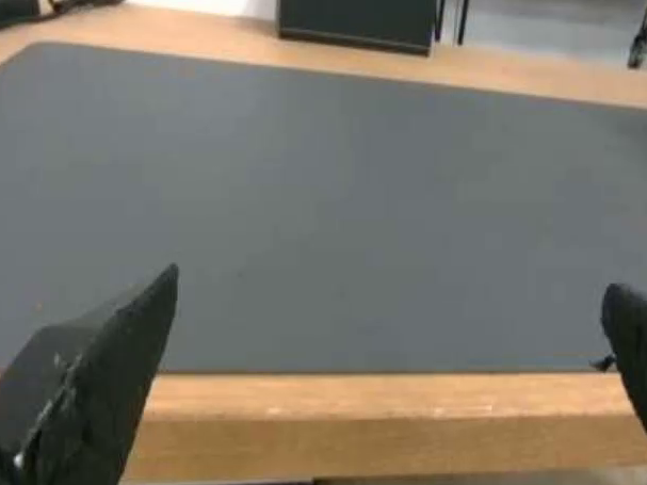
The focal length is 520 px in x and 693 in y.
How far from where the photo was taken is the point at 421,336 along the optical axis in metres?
0.225

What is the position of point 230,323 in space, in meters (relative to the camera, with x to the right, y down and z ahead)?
(-0.039, 0.026, 0.218)

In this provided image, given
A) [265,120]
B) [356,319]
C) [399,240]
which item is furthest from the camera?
[265,120]

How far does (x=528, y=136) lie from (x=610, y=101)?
0.239 m

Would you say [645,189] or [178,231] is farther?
[645,189]

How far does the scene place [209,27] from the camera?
2.224 feet

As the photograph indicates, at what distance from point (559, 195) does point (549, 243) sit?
0.067m

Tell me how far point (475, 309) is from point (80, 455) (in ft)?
0.637

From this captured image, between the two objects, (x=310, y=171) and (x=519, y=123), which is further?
(x=519, y=123)

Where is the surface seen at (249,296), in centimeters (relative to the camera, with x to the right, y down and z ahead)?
(-3.3, 1.9, 23.3)

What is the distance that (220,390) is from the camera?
190 mm

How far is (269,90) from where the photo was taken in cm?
47.0

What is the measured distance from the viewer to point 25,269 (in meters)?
0.228

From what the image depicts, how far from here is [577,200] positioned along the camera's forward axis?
13.85 inches

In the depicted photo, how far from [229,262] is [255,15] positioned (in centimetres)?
58.5

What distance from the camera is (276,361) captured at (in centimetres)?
20.4

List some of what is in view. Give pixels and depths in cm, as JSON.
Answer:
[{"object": "mat", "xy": [350, 197], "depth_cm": 31.7}]

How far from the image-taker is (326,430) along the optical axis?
0.187 meters
